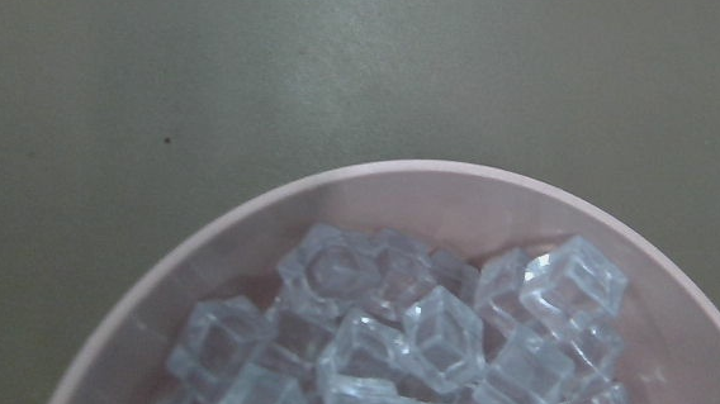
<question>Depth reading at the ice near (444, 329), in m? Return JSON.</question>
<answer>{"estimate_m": 0.187}</answer>
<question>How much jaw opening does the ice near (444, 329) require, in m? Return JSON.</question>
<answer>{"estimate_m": 0.026}</answer>
